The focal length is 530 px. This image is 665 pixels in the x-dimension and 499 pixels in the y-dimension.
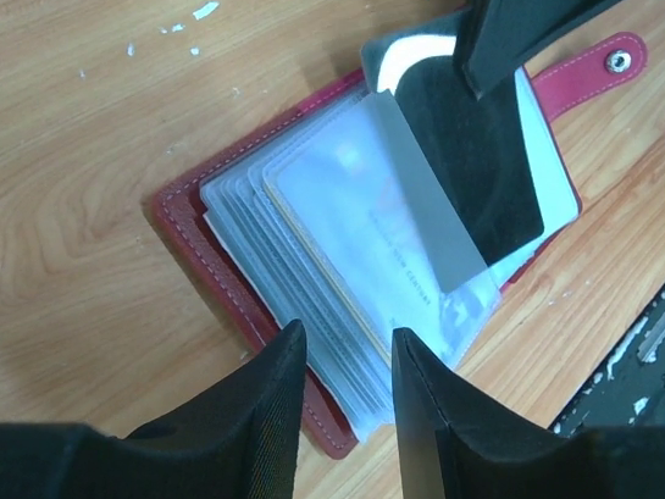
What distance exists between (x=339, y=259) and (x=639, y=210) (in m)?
0.20

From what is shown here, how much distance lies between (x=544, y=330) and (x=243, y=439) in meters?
0.19

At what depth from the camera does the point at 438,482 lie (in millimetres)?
68

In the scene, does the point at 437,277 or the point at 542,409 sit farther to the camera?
the point at 542,409

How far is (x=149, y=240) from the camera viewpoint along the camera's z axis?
15.1 cm

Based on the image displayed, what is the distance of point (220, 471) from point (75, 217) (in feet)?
0.36

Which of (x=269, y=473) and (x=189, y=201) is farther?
(x=189, y=201)

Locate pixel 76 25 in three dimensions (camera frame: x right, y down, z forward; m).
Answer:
(-0.068, -0.060, 0.144)

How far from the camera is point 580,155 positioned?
0.809ft

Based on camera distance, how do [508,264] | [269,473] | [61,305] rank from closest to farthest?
1. [269,473]
2. [61,305]
3. [508,264]

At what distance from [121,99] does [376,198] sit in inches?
3.09

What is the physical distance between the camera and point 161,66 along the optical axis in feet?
0.51

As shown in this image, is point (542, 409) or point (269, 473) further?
point (542, 409)

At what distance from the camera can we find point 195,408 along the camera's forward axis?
0.09 m

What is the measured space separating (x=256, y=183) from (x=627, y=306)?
0.702 feet

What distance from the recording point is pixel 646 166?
27.4 cm

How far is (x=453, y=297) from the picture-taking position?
7.12 inches

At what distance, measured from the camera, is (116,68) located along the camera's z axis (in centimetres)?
14.8

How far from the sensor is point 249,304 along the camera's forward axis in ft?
0.52

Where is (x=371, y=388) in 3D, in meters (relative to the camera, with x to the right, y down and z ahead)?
(0.012, 0.044, 0.165)

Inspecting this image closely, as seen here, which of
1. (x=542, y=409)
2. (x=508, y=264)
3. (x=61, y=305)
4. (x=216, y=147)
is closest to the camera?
(x=61, y=305)

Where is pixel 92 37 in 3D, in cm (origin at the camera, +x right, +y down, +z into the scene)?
(-6.5, -5.7, 14.5)

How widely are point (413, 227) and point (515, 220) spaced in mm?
45
